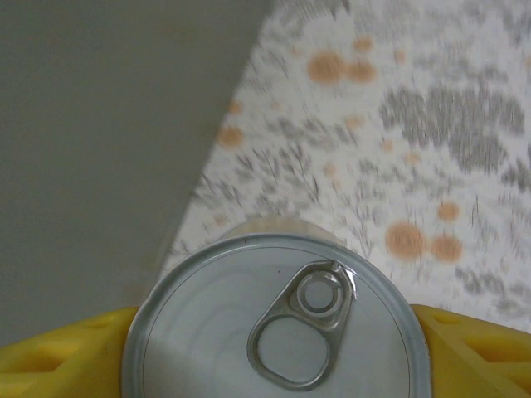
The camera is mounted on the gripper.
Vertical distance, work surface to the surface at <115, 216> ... 0.123 metres
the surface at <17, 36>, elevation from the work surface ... 0.241 metres
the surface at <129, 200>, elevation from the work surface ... 0.114 metres
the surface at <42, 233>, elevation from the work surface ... 0.180 metres
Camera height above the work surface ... 0.342 metres
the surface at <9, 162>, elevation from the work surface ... 0.217 metres
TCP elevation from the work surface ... 0.243 metres
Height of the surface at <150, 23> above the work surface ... 0.178 metres
